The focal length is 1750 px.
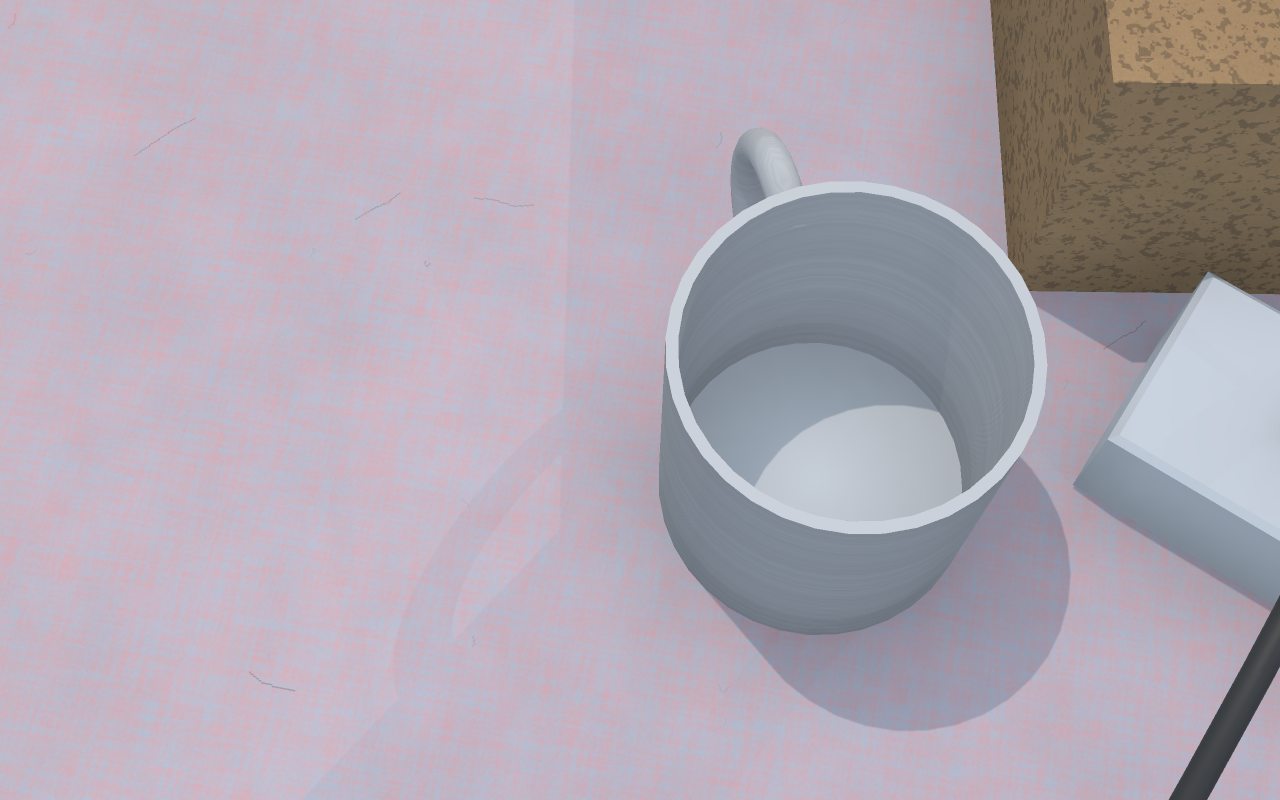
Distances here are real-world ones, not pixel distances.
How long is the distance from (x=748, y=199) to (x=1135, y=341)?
128 millimetres

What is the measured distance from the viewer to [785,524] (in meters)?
0.402

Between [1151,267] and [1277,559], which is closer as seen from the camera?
[1277,559]

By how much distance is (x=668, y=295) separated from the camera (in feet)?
1.728

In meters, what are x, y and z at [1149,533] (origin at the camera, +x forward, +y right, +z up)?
(0.501, 0.146, -0.038)

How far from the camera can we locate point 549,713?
482mm

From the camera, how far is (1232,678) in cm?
48.7

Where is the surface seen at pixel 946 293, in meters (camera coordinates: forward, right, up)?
(0.456, 0.080, 0.028)

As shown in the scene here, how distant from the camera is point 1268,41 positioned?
556 millimetres

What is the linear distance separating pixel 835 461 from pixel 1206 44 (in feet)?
0.612

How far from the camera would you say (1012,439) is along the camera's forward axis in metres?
0.416

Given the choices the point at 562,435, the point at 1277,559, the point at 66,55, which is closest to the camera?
the point at 1277,559

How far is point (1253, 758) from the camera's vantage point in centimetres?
47.9

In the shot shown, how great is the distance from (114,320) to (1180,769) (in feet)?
1.088

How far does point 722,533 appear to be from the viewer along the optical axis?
0.437 metres

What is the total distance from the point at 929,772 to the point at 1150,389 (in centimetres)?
12.0

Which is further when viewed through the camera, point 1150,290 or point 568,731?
point 1150,290
